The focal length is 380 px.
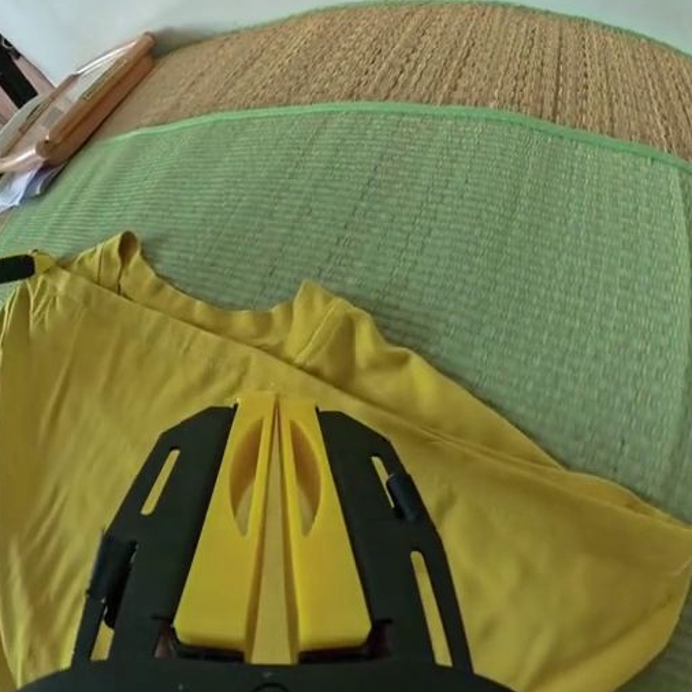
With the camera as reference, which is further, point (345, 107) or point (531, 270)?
point (345, 107)

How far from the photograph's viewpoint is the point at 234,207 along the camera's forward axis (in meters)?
0.379

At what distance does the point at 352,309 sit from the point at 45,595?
0.364m

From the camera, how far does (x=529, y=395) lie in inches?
9.02

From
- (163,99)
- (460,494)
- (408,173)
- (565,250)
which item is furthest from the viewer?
(163,99)

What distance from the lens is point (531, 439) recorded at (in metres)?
0.213

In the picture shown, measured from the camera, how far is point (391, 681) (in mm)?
43

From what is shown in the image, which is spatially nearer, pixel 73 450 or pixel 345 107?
pixel 73 450

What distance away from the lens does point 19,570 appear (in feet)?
0.763

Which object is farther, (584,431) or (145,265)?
(145,265)

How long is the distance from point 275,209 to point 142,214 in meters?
0.202

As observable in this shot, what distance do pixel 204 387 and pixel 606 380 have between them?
287 mm

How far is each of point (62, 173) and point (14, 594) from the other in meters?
0.783

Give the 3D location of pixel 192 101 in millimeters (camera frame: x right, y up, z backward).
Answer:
(-231, 413, -541)

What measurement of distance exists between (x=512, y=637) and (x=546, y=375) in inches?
6.09

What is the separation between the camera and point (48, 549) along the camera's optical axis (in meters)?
0.247

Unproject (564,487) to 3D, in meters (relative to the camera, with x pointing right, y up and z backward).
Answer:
(0.126, -0.073, -0.192)

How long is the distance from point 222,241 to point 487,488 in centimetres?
31.3

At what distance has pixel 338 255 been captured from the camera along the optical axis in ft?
1.031

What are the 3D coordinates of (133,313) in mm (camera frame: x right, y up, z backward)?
(-208, 38, -344)

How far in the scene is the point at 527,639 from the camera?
0.510 ft

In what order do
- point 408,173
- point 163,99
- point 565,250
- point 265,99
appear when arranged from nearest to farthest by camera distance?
point 565,250, point 408,173, point 265,99, point 163,99

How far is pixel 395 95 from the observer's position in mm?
395
